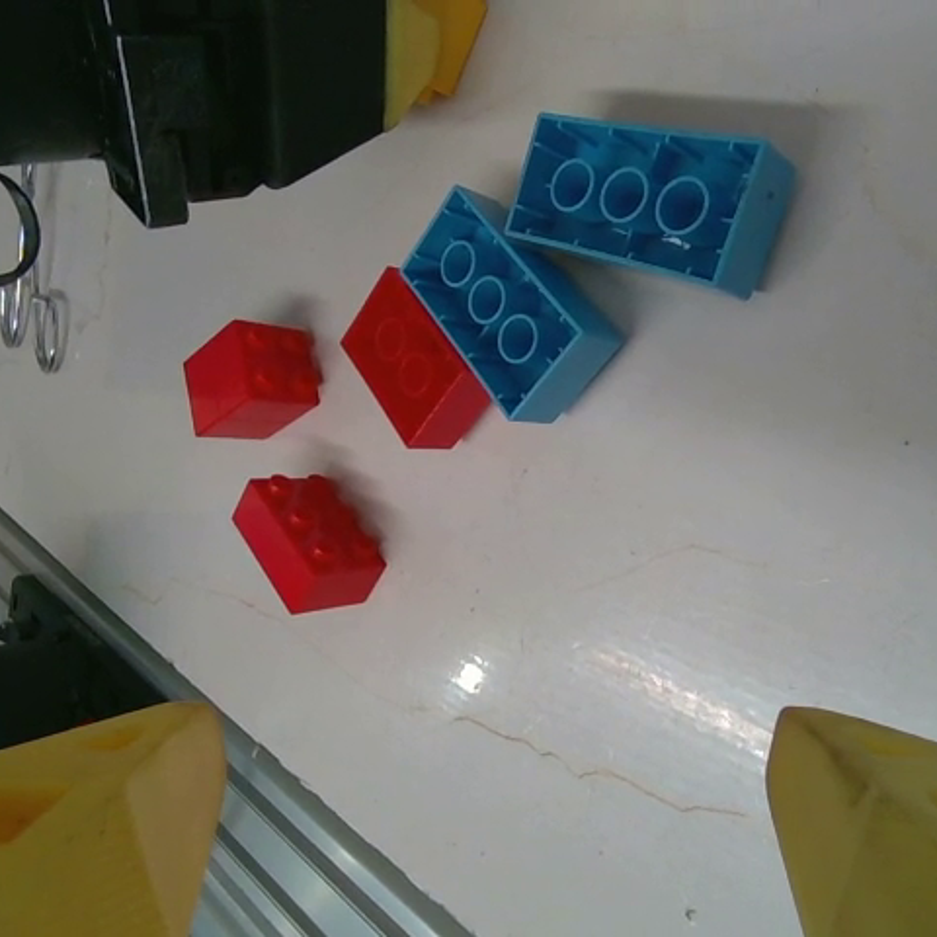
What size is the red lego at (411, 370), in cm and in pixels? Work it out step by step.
Real size: about 5.2 cm
Edges: (363, 304), (461, 439)
Size in the image = sqrt((461 - 363)^2 + (439 - 304)^2) = 167 px
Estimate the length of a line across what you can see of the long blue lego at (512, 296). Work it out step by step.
Real size: about 3.4 cm
Edges: (457, 349), (549, 262)
Size in the image = sqrt((549 - 457)^2 + (349 - 262)^2) = 127 px
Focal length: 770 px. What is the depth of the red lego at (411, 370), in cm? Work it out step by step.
Depth = focal length * real size / size in the image = 770 * 5.2 / 167 = 24.0 cm
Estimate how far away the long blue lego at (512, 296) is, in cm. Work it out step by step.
Depth = focal length * real size / size in the image = 770 * 3.4 / 127 = 20.6 cm
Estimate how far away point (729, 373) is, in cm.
18.7
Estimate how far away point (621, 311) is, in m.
0.21
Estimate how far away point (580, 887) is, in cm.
21.5
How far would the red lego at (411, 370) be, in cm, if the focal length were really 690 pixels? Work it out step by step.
Depth = focal length * real size / size in the image = 690 * 5.2 / 167 = 21.5 cm
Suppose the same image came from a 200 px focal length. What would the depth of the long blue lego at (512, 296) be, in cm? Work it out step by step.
Depth = focal length * real size / size in the image = 200 * 3.4 / 127 = 5.4 cm
